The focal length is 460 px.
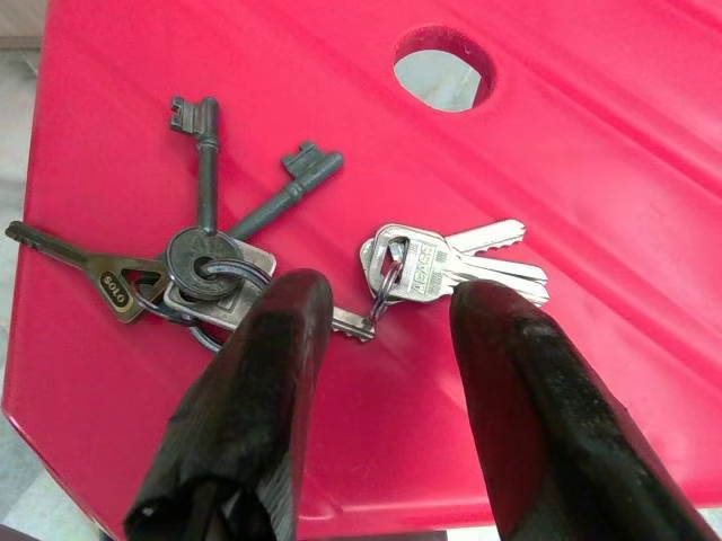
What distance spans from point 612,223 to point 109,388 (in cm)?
14.5

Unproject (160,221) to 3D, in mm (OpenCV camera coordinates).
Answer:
(-57, -11, 131)

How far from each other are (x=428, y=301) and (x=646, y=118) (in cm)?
9.4

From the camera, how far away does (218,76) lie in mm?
145

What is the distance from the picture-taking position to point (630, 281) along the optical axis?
125 millimetres

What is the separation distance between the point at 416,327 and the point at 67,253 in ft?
0.32

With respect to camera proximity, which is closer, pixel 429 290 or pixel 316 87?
pixel 429 290

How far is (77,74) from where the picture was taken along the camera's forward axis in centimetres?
14.6

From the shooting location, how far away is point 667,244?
128 mm

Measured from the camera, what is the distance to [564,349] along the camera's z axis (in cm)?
6.6

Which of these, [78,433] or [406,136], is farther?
[406,136]

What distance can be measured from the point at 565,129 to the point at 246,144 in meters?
0.10

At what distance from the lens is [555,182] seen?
0.442 ft

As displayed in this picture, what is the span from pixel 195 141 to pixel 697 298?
0.495 feet

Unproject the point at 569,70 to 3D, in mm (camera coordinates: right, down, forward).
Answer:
(69, -62, 146)

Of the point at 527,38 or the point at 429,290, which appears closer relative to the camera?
the point at 429,290

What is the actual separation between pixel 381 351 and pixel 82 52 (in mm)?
136

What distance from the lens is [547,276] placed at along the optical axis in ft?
0.41

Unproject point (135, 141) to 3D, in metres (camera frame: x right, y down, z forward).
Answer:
(-0.068, -0.036, 0.138)

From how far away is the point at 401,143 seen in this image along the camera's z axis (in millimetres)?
139

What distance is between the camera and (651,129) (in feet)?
0.46
